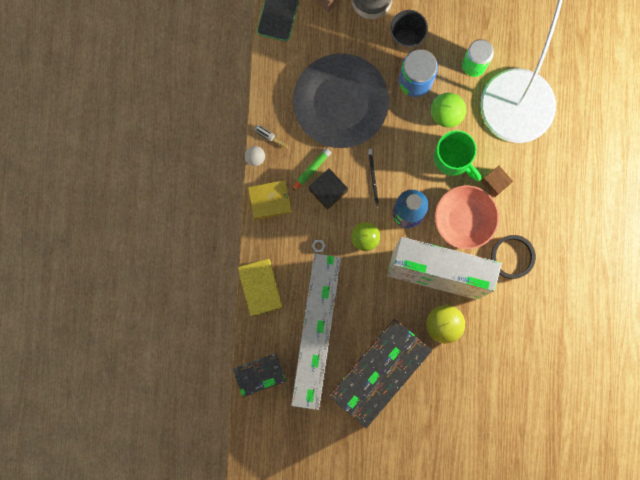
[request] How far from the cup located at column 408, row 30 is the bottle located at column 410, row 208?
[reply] 45 centimeters
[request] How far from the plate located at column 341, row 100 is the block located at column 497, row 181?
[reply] 38 centimeters
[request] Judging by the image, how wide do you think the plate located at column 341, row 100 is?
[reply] 20 centimeters
